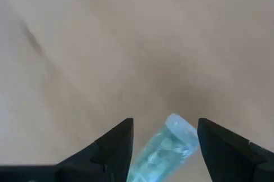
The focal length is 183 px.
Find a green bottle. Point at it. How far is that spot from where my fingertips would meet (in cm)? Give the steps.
Where the fingertips would meet: at (171, 124), depth: about 10.9 cm
Green bottle: at (161, 153), depth: about 13.2 cm
Forward = object depth - fingertip depth = 13.2 - 10.9 = 2.3 cm
Right of the fingertips: about -0.5 cm
Down from the fingertips: about 2.5 cm
Total distance = sqrt(forward^2 + right^2 + down^2) = sqrt(2.3^2 + (-0.5)^2 + 2.5^2) = 3.4 cm
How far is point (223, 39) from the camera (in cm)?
12.7
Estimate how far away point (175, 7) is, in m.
0.13
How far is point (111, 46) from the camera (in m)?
0.14
